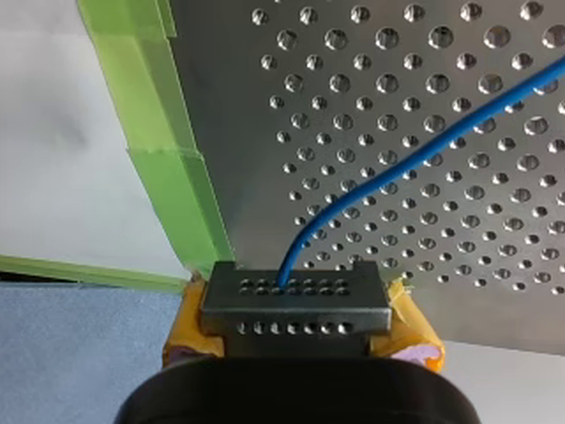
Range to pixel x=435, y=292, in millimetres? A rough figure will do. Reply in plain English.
323 millimeters.

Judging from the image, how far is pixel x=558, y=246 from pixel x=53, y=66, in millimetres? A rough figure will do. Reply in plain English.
Somewhere around 269 millimeters.

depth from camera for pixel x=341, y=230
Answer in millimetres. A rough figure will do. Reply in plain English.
It's about 302 millimeters away.

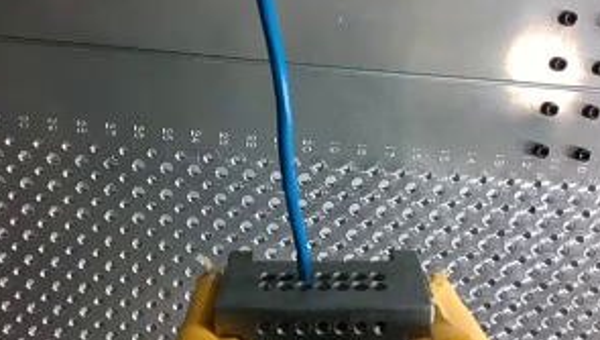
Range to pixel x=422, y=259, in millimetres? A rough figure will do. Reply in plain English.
463 millimeters.

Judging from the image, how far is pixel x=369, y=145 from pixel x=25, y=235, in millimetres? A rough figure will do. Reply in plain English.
Somewhere around 264 millimeters.

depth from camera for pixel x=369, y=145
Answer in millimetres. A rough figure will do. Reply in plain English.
It's about 441 millimeters away.

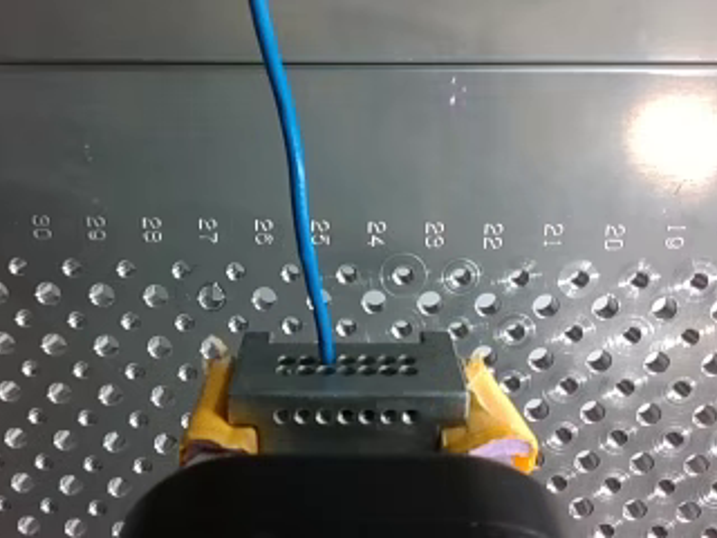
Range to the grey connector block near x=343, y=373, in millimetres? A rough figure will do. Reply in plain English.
120 millimeters.

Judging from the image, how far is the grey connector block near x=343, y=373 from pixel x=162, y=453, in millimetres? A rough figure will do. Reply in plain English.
Somewhere around 168 millimeters.

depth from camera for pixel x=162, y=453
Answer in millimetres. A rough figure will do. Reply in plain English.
It's about 260 millimeters away.

